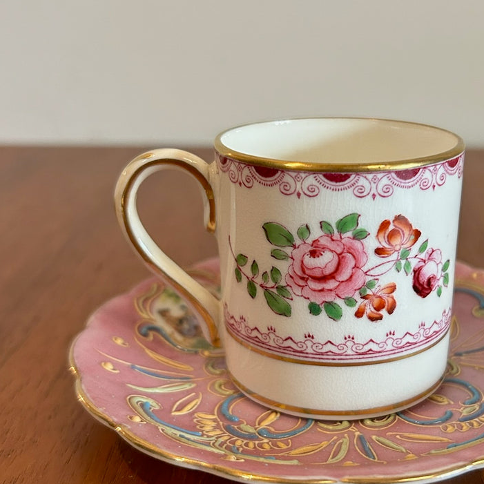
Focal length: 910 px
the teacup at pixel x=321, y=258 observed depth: 7.8 in
